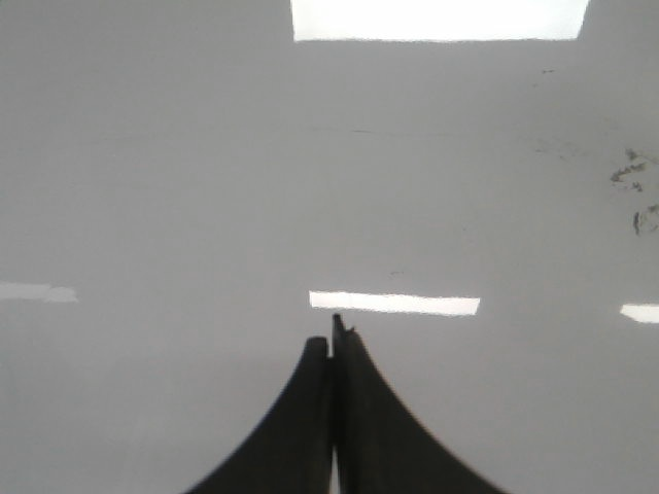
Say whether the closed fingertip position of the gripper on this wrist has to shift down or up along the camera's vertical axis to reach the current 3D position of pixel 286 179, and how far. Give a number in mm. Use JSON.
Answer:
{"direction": "up", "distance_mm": 71}

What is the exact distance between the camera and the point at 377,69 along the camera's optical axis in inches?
14.46

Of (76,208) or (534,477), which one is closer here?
(534,477)

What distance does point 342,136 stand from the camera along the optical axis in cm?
35.9

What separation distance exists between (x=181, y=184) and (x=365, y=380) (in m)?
0.293

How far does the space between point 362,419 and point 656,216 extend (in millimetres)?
341

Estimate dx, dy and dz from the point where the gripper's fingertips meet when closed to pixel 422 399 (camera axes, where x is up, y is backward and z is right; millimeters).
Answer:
(-72, -206, 58)

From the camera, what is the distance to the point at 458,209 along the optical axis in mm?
346

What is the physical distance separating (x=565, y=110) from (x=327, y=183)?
174 millimetres

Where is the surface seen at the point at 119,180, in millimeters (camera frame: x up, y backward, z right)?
(38, -357, -145)

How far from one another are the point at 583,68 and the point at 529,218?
118 mm

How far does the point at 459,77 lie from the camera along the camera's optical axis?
365mm

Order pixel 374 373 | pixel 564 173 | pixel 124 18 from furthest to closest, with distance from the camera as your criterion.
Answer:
pixel 124 18 > pixel 564 173 > pixel 374 373

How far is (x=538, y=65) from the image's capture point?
0.364m

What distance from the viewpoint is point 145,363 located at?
332mm

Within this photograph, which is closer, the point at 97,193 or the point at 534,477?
the point at 534,477

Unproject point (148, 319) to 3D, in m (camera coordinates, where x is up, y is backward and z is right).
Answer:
(-0.056, -0.337, -0.118)

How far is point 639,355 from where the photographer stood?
1.063 feet

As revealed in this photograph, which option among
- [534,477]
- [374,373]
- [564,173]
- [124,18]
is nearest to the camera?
[374,373]

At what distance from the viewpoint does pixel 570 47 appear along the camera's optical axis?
0.366 m

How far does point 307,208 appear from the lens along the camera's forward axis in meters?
0.349

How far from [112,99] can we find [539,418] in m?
0.360

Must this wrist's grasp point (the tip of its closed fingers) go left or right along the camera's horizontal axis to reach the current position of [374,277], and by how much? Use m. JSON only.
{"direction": "right", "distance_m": 0.029}

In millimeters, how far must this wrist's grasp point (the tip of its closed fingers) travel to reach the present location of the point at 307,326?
219

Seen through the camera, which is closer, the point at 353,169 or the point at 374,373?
the point at 374,373

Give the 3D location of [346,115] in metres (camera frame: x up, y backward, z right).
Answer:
(0.085, -0.362, 0.014)

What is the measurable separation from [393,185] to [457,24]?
13.1cm
